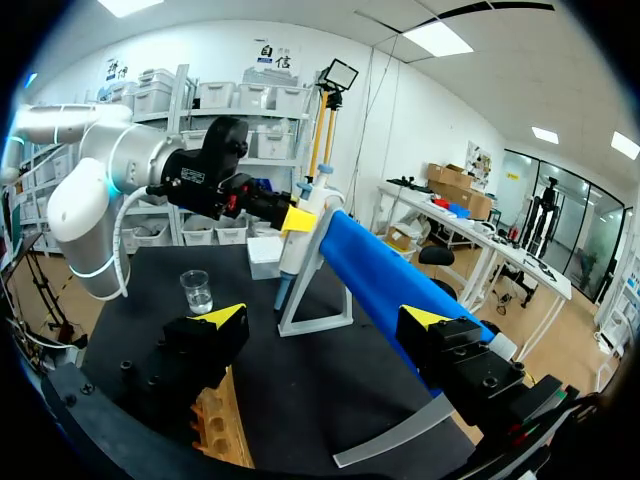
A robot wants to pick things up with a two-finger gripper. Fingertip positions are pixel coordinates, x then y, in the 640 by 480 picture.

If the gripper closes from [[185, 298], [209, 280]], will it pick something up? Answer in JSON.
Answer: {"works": true}

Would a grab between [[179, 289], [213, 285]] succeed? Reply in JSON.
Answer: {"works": true}

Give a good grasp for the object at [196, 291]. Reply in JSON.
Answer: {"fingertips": [[179, 292], [214, 284]]}

